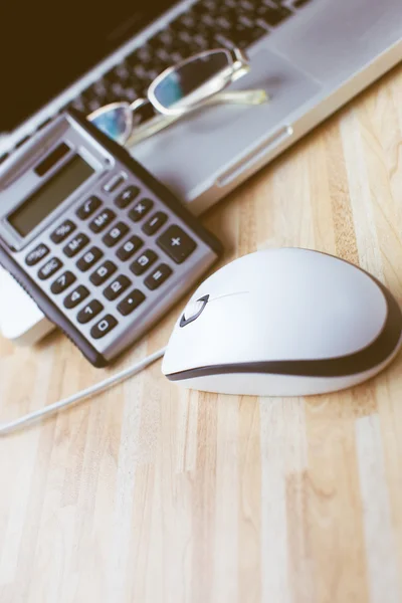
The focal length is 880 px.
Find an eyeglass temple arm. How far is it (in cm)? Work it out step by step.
Position in the image: (170, 120)
Edge pixels: (127, 140), (264, 90)
Apparent span = √((264 − 127)² + (140 − 90)²) = 146 px
True span ≈ 10.3 cm
Distance = focal length × true span ÷ apparent span = 880 × 10.3 ÷ 146 = 62.1 cm
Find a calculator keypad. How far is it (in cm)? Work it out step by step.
Position in the image: (117, 260)
Edge pixels: (58, 305), (175, 214)
Apparent span = √((175 − 58)² + (305 − 214)²) = 148 px
True span ≈ 9.4 cm
Distance = focal length × true span ÷ apparent span = 880 × 9.4 ÷ 148 = 55.9 cm
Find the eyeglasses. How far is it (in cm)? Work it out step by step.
Position in the image: (178, 94)
Edge pixels: (99, 129), (248, 64)
Apparent span = √((248 − 99)² + (129 − 64)²) = 163 px
True span ≈ 11.5 cm
Distance = focal length × true span ÷ apparent span = 880 × 11.5 ÷ 163 = 62.1 cm
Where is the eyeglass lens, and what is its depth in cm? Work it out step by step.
Position in the image: (189, 77)
Edge pixels: (156, 98), (226, 53)
Apparent span = √((226 − 156)² + (98 − 53)²) = 83 px
True span ≈ 6.0 cm
Distance = focal length × true span ÷ apparent span = 880 × 6.0 ÷ 83 = 63.6 cm
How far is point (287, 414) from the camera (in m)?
0.483
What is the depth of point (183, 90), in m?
0.622
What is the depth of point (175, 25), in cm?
67.2
